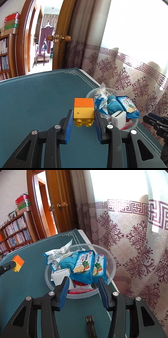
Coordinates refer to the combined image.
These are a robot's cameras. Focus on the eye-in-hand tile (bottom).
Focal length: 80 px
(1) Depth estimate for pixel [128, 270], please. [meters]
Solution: 0.381 m
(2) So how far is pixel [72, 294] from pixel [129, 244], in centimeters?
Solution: 29.4 cm
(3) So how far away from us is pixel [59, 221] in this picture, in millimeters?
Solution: 623 mm
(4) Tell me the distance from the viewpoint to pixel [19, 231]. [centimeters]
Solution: 105.6 cm
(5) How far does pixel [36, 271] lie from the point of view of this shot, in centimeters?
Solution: 28.7 cm
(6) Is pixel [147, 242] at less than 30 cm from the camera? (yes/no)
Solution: Yes
